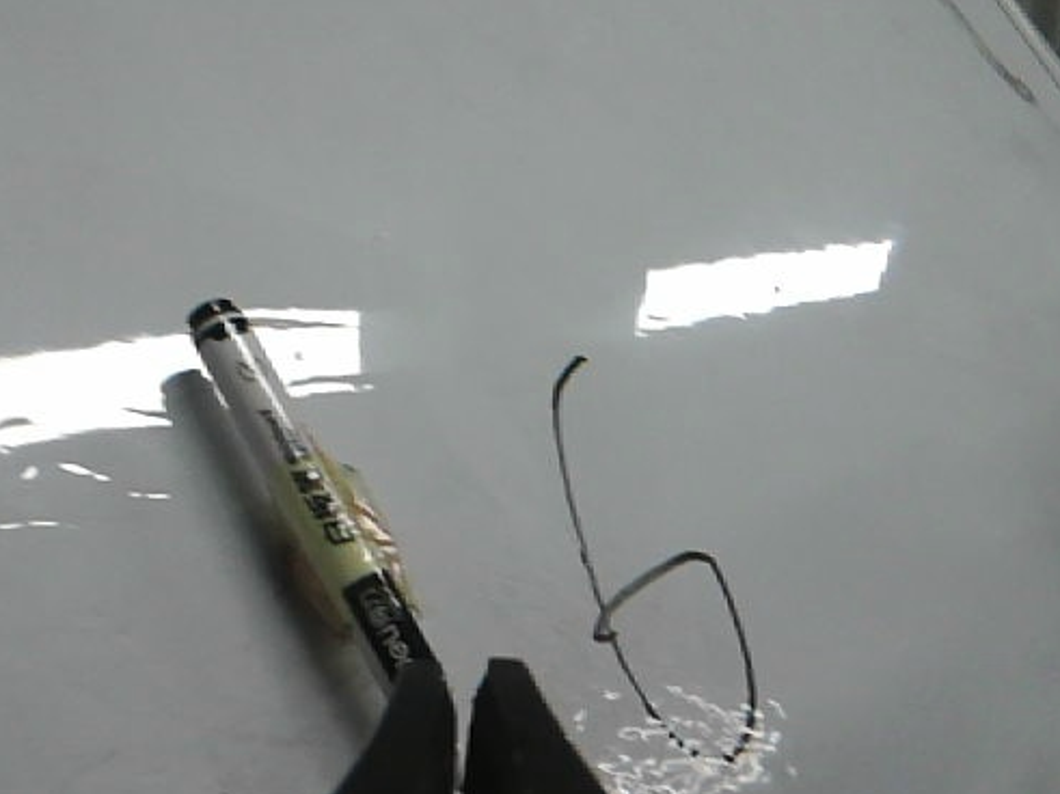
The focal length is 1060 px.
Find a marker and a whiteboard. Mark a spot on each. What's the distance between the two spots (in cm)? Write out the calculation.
Marker: at (314, 505), depth ≈ 25.3 cm
Whiteboard: at (827, 225), depth ≈ 45.3 cm
Gap in the image plane ≈ 21.7 cm
Depth gap = 45.3 - 25.3 = 20.0 cm
Straight-line distance = √(gap in the image plane² + depth gap²) = √(21.7² + 20.0²) = 29.5 cm
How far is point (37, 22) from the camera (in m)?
0.31
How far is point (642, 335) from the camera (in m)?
0.37
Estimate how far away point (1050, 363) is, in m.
0.48
